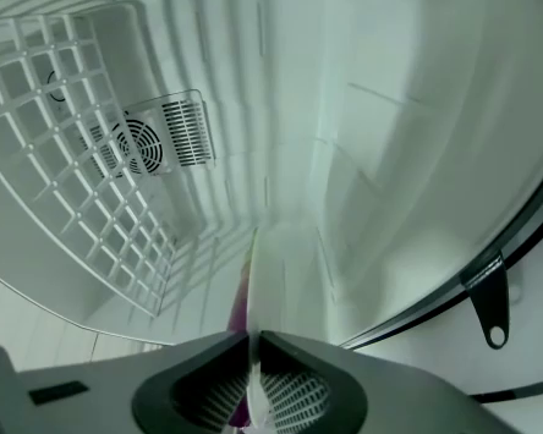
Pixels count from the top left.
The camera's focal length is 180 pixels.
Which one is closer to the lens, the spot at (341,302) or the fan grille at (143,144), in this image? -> The spot at (341,302), by the look of it.
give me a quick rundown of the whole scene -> The camera looks into a pale, ribbed compartment that resembles the inside of a small fridge. There's a white lattice rack on the left with a vent panel behind it, and a dark bracket with a hole on the right. Two gripper fingers with ribbed pads come in from the bottom, with something purple and whitish between them.
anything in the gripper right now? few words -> Something thin, purple and whitish
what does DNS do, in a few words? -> Translates domain names to IP addresses
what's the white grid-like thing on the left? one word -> Shelf
